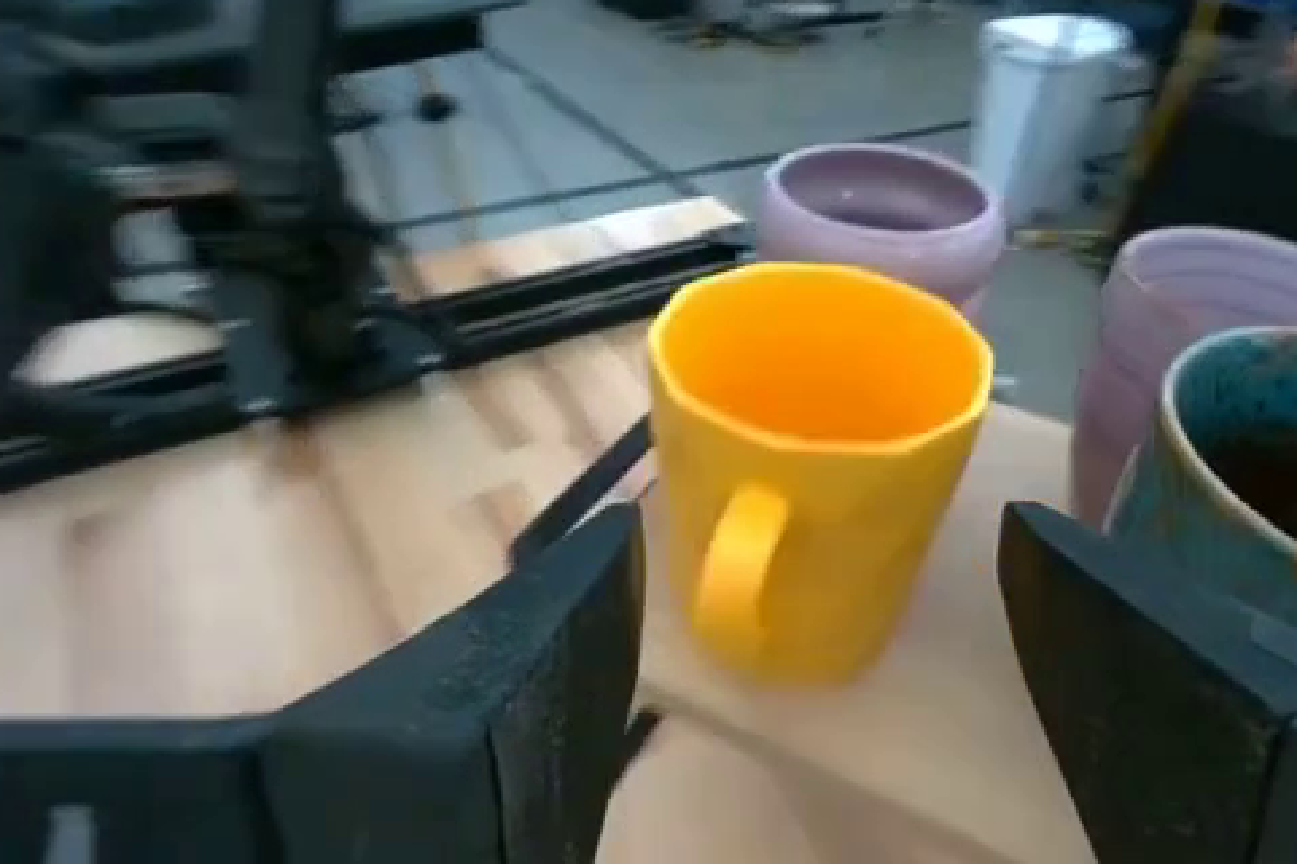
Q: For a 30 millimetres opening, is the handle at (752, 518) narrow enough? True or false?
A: true
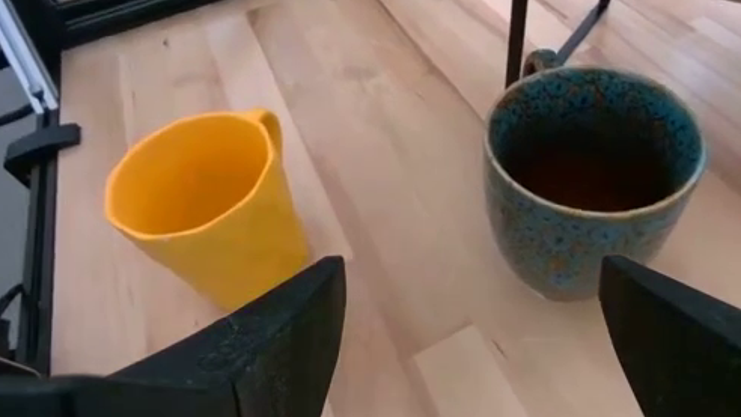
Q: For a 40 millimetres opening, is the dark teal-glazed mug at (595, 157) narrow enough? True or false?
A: false
